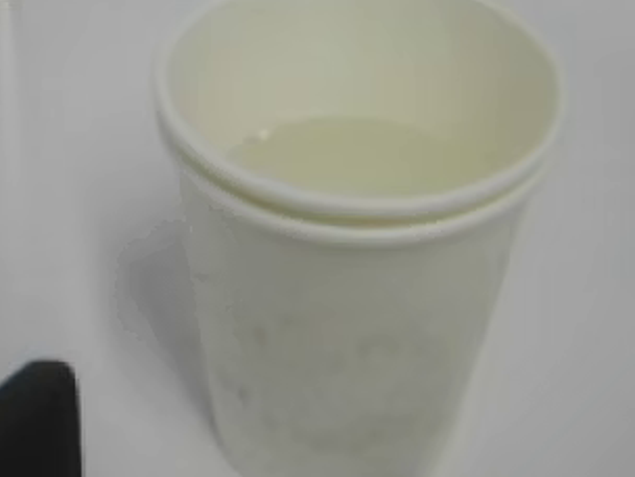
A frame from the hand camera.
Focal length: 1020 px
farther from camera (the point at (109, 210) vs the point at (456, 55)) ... the point at (109, 210)
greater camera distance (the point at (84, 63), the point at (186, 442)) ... the point at (84, 63)
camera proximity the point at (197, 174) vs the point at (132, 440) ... the point at (197, 174)
